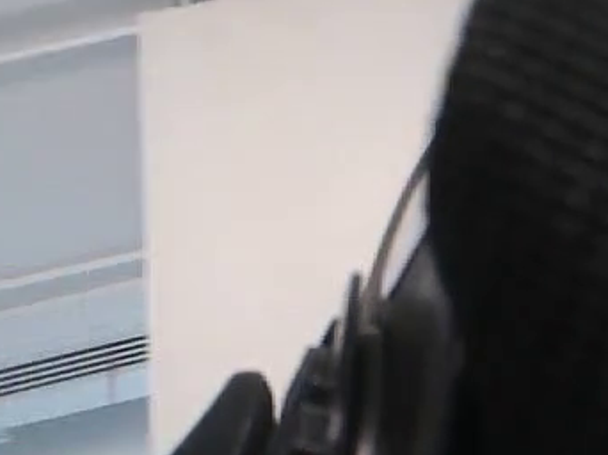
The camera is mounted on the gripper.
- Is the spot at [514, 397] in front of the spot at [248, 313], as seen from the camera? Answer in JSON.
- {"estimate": true}
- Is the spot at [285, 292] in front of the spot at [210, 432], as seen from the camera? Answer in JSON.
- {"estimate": false}
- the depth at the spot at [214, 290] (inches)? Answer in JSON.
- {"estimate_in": 40.6}
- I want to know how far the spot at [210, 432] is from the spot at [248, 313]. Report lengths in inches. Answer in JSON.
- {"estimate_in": 35.7}
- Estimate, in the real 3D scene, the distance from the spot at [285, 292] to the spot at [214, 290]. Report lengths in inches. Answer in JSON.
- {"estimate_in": 3.4}
